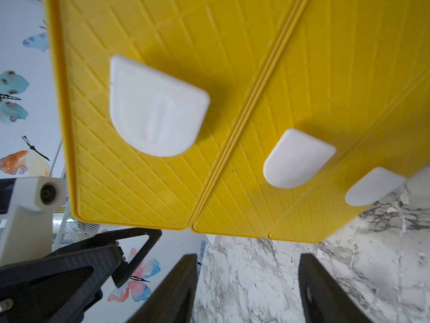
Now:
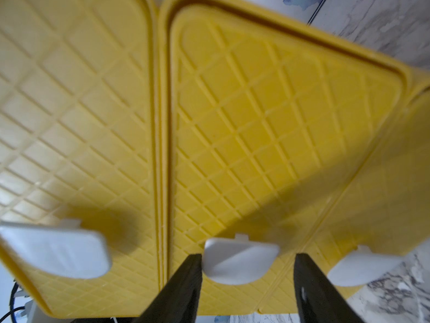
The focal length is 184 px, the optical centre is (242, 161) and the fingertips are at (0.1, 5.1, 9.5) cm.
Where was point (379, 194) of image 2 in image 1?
[412, 117]
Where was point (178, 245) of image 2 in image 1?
[244, 142]
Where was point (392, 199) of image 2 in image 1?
[417, 124]
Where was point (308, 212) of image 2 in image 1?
[361, 122]
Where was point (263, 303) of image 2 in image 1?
[277, 227]
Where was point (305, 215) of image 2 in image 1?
[357, 125]
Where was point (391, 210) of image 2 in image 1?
[412, 135]
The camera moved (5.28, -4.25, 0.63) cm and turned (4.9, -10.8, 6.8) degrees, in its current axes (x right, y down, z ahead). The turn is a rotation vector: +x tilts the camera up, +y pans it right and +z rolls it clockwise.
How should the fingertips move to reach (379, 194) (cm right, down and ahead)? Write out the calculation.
In image 1: (412, 117)
Lens distortion: small
Corrected for the turn = (412, 117) rotated by (-4.9, 10.8, -6.8) degrees = (477, 99)
Parallax in x = 477 - 379 = 98 px
Pixels from centre = 477 - 242 = 235 px
Depth = (focal length · move right - pixels from centre · move ahead) / parallax = (184 · 5.28 - 235 · 0.63) / 98 = (971.52 - 148.05) / 98 = 823.47 / 98 = 8.4 cm
Right of the camera = (x - centre x) · depth / focal length = (379 - 242) · 8.4 / 184 = 6.3 cm
Down from the camera = (y - centre y) · depth / focal length = (194 - 161) · 8.4 / 184 = 1.5 cm
From the fingertips = (right, down, depth) - fingertips = (6.3, 1.5, 8.4) - (0.1, 5.1, 9.5) = (6.2, -3.6, -1.1) cm
Would closing now pinch that exact spot? no
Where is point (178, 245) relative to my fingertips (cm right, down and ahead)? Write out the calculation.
In image 1: (244, 142)
Lens distortion: small
Corrected for the turn = (244, 142) rotated by (-4.9, 10.8, -6.8) degrees = (278, 155)
Parallax in x = 278 - 178 = 100 px
Pixels from centre = 278 - 242 = 36 px
Depth = (focal length · move right - pixels from centre · move ahead) / parallax = (184 · 5.28 - 36 · 0.63) / 100 = (971.52 - 22.68) / 100 = 948.84 / 100 = 9.5 cm
Right of the camera ≈ -3.3 cm
Down from the camera ≈ 4.0 cm
From the fingertips = (right, down, depth) - fingertips = (-3.3, 4.0, 9.5) - (0.1, 5.1, 9.5) = (-3.4, -1.1, 0.0) cm
Would closing now pinch that exact spot? maybe
